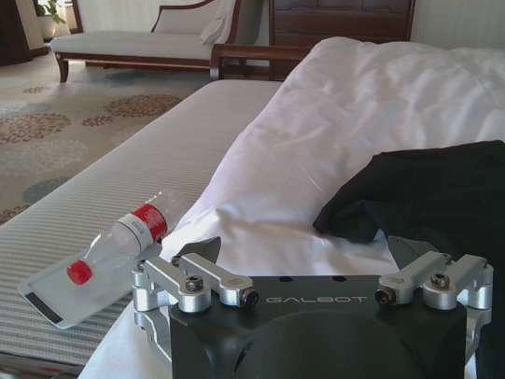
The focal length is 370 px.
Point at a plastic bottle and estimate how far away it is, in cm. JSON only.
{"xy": [120, 243], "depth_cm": 55.1}
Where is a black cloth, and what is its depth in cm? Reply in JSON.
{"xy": [490, 201], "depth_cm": 41.3}
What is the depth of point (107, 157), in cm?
94.3
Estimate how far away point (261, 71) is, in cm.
367.9
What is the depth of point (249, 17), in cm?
302.7
